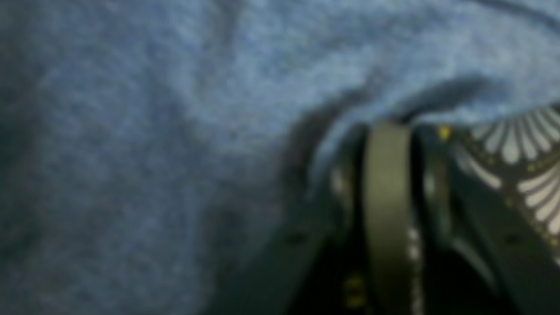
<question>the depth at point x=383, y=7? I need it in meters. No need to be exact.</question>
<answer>The camera is 0.14 m from point x=383, y=7.</answer>
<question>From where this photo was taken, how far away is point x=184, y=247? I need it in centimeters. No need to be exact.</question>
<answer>It's roughly 14 cm from the lens.</answer>
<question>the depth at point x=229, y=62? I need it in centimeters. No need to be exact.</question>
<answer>Maybe 14 cm.</answer>
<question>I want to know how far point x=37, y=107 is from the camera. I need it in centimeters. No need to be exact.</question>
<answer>It's 15 cm away.</answer>
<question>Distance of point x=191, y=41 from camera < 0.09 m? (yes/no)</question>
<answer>no</answer>
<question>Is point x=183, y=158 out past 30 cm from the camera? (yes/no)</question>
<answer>no</answer>
